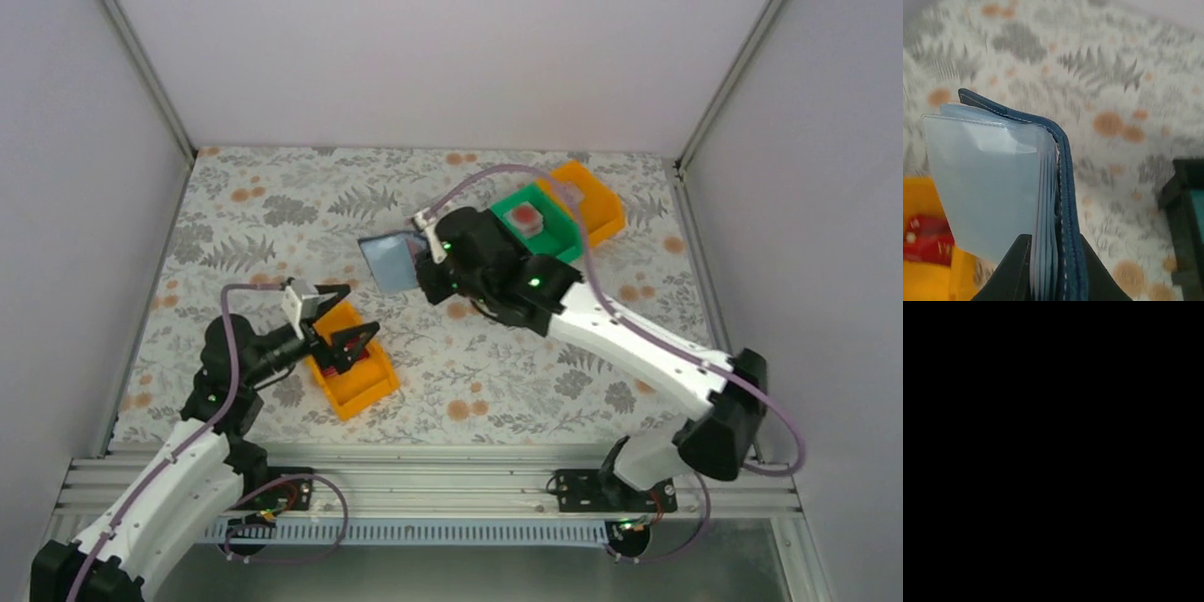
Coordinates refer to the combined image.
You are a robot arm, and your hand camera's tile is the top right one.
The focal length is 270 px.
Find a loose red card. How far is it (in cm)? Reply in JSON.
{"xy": [925, 238], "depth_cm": 33.6}
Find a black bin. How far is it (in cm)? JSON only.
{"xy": [1182, 207], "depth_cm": 28.8}
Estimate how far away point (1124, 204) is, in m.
0.36
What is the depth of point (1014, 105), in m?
0.45
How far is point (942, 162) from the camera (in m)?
0.14
